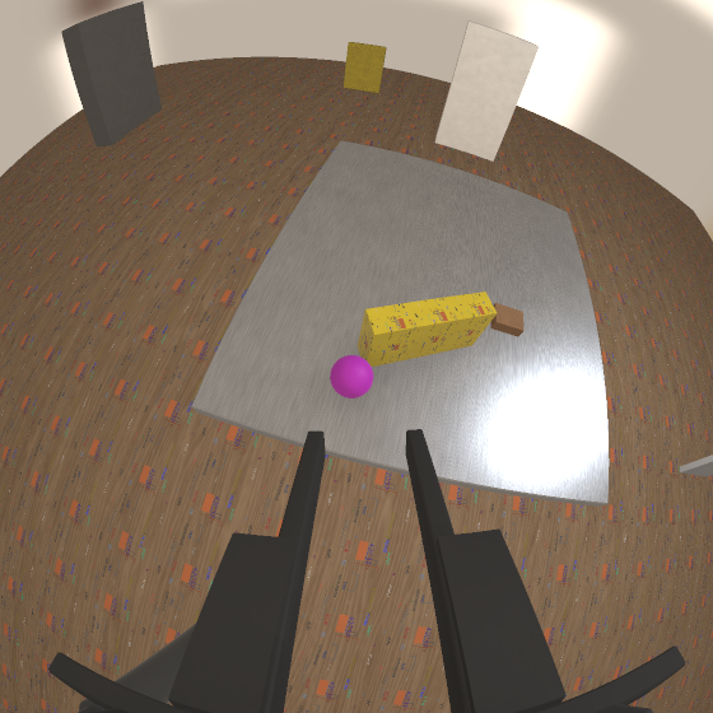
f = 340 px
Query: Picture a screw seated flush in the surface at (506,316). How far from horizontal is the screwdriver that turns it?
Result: 89 degrees
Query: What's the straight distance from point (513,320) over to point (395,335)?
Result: 247 mm
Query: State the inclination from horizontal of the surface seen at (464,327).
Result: 90 degrees
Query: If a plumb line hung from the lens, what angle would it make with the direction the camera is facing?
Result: 28 degrees
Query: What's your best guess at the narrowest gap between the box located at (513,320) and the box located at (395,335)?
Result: 50 mm
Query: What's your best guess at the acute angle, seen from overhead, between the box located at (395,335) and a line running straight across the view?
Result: 15 degrees
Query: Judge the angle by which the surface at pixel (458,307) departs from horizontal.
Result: 0 degrees
